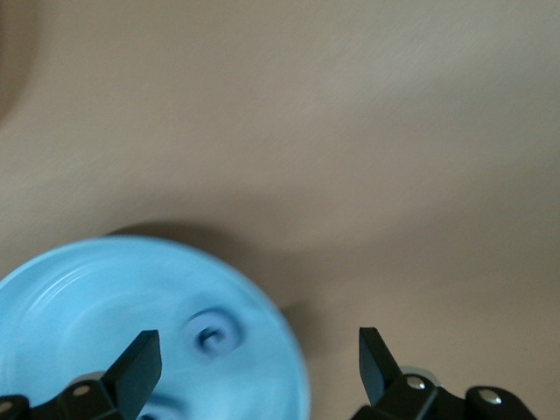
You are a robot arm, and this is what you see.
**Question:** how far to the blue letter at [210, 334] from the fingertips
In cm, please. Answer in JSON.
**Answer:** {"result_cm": 5.7}

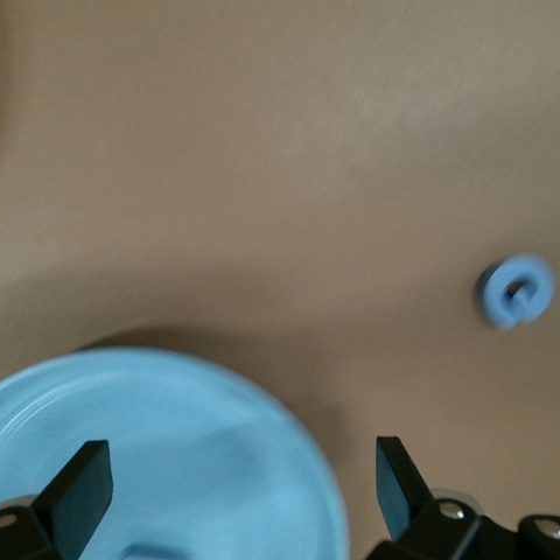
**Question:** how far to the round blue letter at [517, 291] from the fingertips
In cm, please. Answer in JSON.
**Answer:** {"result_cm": 14.9}

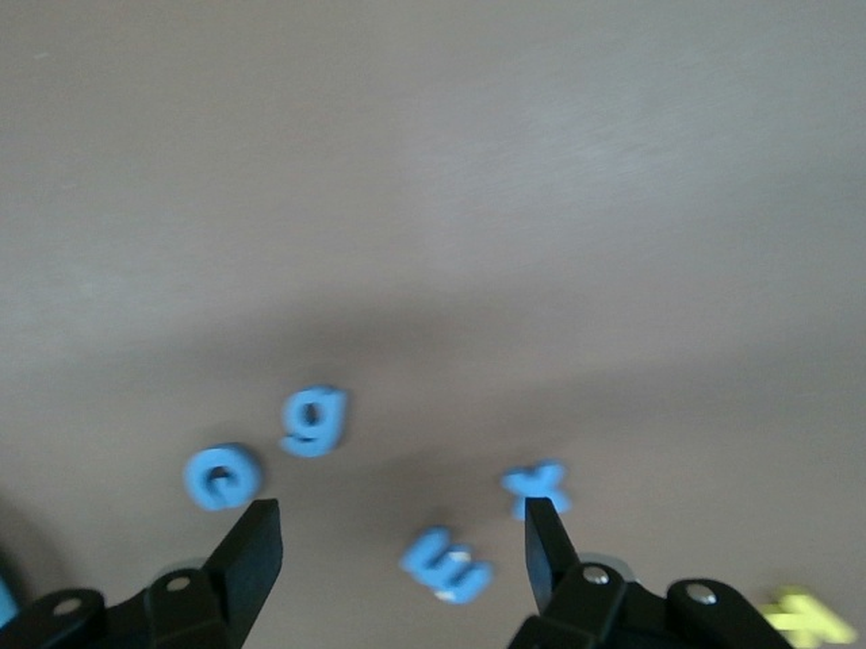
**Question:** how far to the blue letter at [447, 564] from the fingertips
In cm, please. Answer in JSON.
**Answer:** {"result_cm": 10.2}

